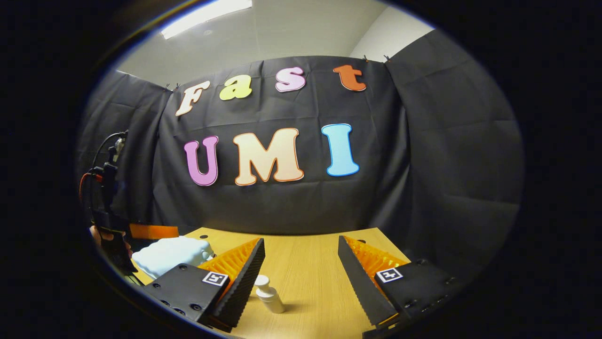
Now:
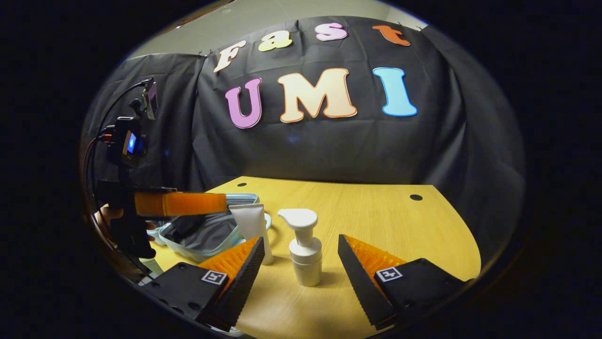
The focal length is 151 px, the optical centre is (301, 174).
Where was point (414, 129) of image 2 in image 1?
[355, 185]
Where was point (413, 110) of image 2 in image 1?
[355, 168]
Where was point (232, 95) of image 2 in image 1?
[190, 149]
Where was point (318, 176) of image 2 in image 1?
[271, 231]
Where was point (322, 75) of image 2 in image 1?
[274, 136]
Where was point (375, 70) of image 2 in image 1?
[324, 129]
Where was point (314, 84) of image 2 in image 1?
[266, 147]
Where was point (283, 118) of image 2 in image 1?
[237, 181]
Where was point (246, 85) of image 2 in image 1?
[204, 142]
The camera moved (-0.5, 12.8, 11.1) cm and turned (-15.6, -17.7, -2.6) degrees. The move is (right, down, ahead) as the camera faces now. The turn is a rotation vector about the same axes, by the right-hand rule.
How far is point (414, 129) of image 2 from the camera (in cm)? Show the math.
In image 1: (355, 185)
Lens distortion: too large to triangulate
Estimated depth ~ 53.4 cm
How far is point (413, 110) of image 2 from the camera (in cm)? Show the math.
In image 1: (355, 168)
Lens distortion: too large to triangulate
Estimated depth ~ 51.0 cm
